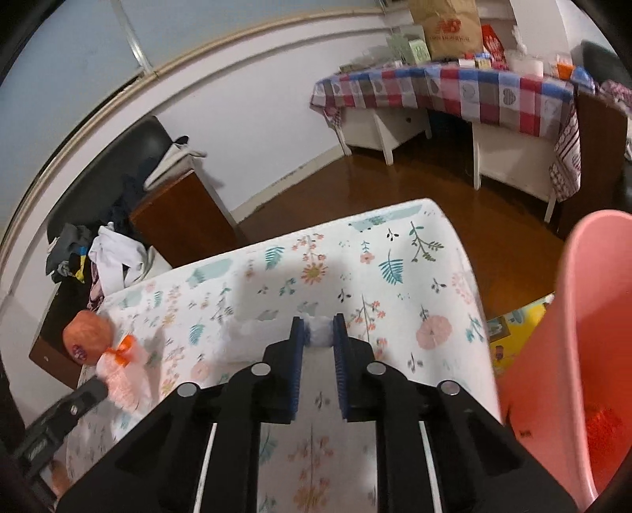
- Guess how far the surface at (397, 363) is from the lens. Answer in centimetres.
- 13 centimetres or so.
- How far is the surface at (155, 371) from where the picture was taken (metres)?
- The surface at (155, 371) sits about 0.19 metres away.
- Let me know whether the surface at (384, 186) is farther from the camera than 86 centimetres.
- Yep
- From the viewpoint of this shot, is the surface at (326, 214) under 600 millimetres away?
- Nope
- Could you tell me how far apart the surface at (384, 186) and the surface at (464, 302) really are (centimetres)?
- ~108 centimetres
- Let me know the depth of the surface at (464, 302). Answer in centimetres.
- I'd estimate 13 centimetres.
